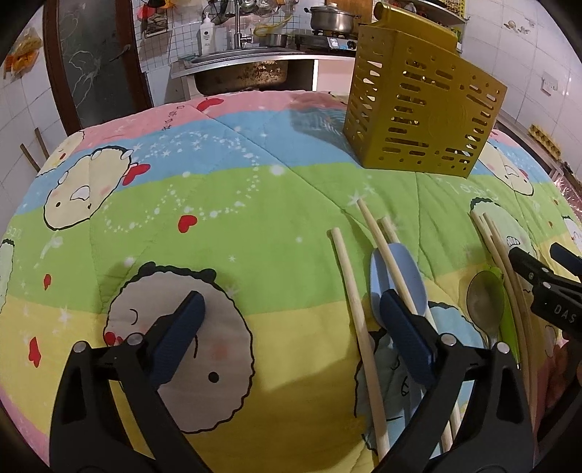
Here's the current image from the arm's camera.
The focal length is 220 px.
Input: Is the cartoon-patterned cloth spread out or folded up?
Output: Spread out
Input: Determine whether pixel column 395, row 169 is positioned farther from the camera than the blue spoon at pixel column 412, row 267.
Output: yes
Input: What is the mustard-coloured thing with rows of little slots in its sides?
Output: A plastic basket
Input: Quick one: depth of pixel column 464, row 257 (inches)? Leave out the unit.
Output: 5
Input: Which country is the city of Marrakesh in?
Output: Marrakesh is in Morocco.
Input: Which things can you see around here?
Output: There is a colourful cartoon-print cloth, a slotted plastic container, chopsticks, spoons, black gripper fingers, and a sink area with a pot behind.
